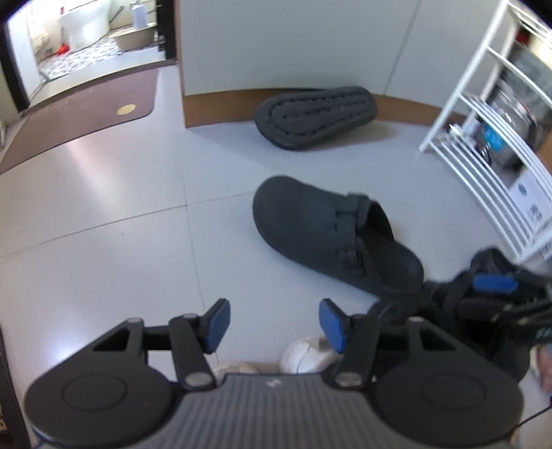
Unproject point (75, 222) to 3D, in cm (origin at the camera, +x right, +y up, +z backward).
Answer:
(-37.1, 4.1, -36.9)

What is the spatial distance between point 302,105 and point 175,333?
1.600 ft

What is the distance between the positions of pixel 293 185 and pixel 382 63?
40.6 centimetres

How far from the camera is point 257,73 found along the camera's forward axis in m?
0.42

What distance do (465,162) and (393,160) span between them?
335 millimetres

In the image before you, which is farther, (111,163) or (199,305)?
(111,163)

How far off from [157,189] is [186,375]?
42.9 cm

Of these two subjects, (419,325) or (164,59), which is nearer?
(419,325)

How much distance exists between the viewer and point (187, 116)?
18.58 inches

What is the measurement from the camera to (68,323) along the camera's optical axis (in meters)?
0.29

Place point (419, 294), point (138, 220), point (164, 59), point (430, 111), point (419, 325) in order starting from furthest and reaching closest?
point (164, 59) > point (430, 111) > point (138, 220) > point (419, 294) > point (419, 325)

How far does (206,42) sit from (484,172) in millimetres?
875

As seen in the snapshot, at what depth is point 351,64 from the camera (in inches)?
17.23

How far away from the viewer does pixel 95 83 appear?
0.62 metres

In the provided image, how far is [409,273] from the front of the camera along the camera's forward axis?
1.134 feet

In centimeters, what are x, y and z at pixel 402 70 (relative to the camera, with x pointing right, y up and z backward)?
(31.9, 43.1, -46.3)

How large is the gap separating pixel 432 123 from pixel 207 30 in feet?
2.41

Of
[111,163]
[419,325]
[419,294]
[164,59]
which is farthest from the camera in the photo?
[164,59]

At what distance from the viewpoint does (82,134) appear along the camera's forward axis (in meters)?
0.48

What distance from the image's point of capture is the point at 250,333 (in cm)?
32.7

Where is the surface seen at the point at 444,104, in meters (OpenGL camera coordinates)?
(0.544, 0.445, -0.586)

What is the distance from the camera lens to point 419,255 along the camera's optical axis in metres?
0.42

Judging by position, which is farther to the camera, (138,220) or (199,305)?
(138,220)
